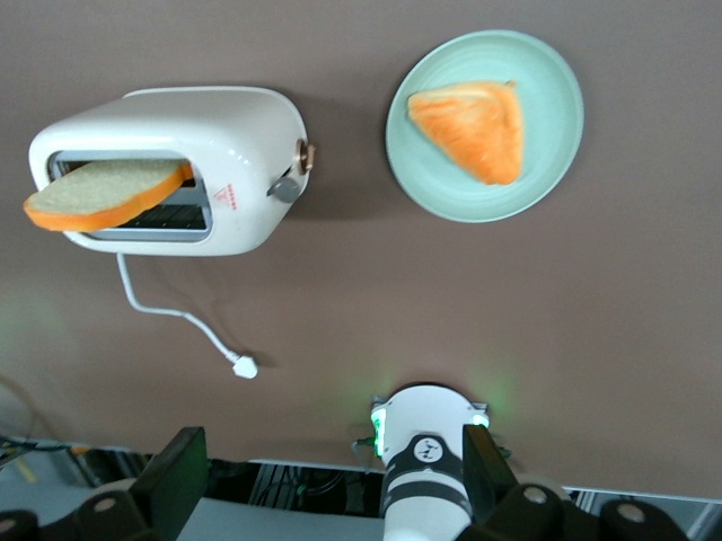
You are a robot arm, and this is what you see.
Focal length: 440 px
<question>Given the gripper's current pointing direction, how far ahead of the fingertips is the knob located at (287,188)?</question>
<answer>Approximately 24.5cm</answer>
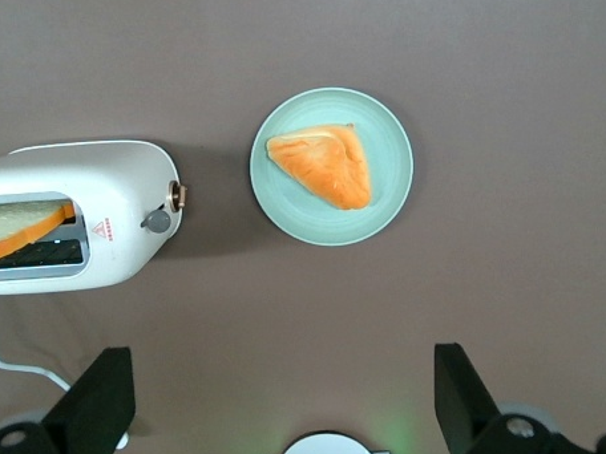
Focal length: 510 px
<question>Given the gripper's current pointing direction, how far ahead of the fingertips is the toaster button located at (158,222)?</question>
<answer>Approximately 35.8cm</answer>
